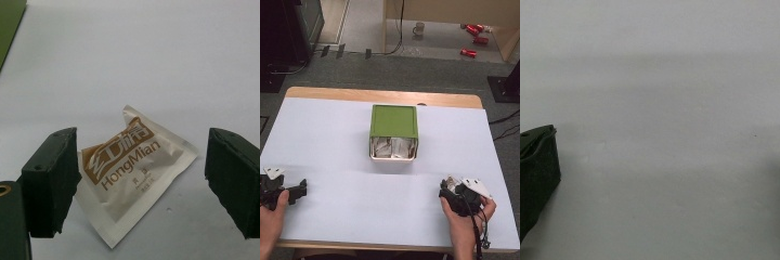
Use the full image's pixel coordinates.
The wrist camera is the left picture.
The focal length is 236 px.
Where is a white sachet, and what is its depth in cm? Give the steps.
Pixel: (132, 173)
Edge pixels: (96, 145), (156, 201)
Size in the image = sqrt((156 - 96)**2 + (201 - 145)**2) = 82 px
True size ~ 4.3 cm
Distance from the camera = focal length * true size / size in the image = 236 * 4.3 / 82 = 12.4 cm
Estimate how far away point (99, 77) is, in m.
0.18
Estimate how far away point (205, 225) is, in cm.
11.4
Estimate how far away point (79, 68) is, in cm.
19.0
